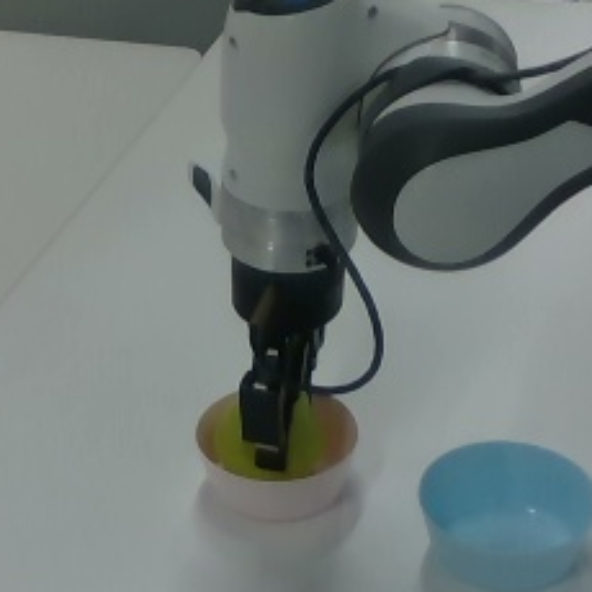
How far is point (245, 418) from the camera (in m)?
1.029
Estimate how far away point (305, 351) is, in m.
1.038
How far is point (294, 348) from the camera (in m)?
1.036
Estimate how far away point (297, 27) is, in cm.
86.3
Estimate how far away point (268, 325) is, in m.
1.007
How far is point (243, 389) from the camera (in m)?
1.011
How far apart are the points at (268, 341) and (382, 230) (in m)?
0.178
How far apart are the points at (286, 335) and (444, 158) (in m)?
0.220
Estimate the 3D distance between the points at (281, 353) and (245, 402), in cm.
4.0
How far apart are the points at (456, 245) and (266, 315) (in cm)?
18.9
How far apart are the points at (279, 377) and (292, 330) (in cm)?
3.9
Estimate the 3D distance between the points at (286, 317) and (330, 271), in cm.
4.0
